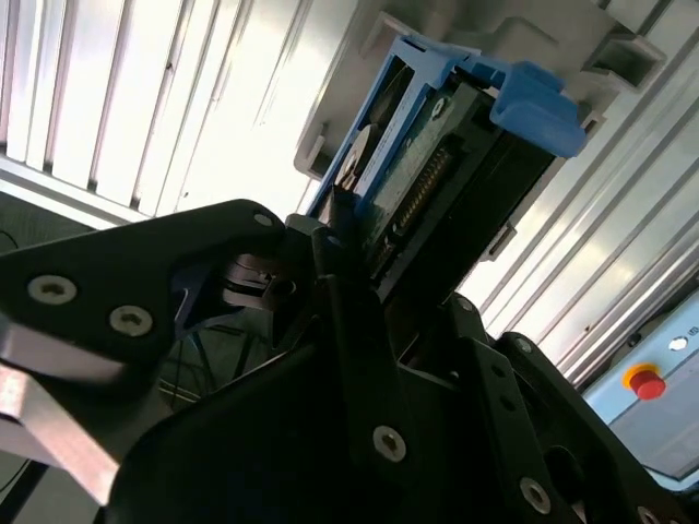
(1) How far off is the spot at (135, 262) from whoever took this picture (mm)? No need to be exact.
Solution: 79 mm
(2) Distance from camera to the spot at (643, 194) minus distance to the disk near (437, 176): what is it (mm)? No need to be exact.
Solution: 289 mm
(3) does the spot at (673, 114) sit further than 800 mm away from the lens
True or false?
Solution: false
